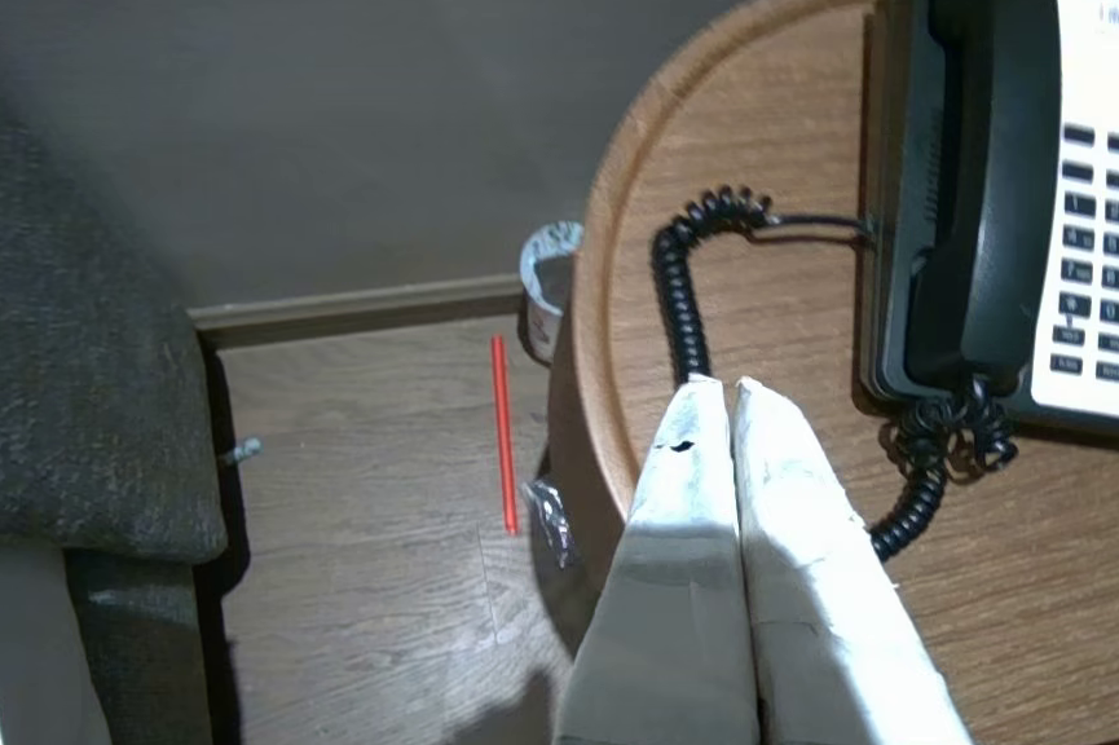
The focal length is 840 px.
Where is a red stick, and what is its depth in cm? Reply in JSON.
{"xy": [499, 355], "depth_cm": 99.6}
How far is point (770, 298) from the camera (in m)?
0.378
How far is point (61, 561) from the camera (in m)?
0.515
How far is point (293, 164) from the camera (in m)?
0.638
